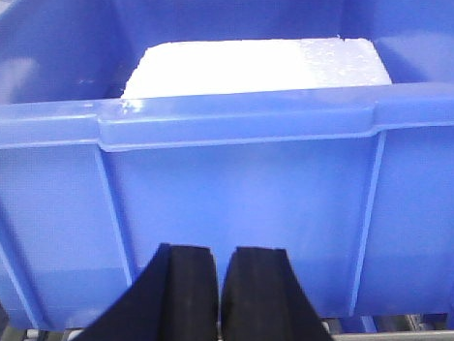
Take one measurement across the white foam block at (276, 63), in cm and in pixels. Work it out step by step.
Real size: about 25.2 cm
Edges: (132, 72), (380, 58)
Size in the image = sqrt((380 - 132)^2 + (72 - 58)^2) = 248 px
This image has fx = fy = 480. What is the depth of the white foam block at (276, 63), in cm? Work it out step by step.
Distance = focal length * real size / size in the image = 480 * 25.2 / 248 = 48.8 cm
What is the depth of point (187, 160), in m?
0.239
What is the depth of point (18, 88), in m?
0.353
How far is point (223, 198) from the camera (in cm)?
25.7
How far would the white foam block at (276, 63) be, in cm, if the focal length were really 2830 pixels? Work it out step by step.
Distance = focal length * real size / size in the image = 2830 * 25.2 / 248 = 287.6 cm
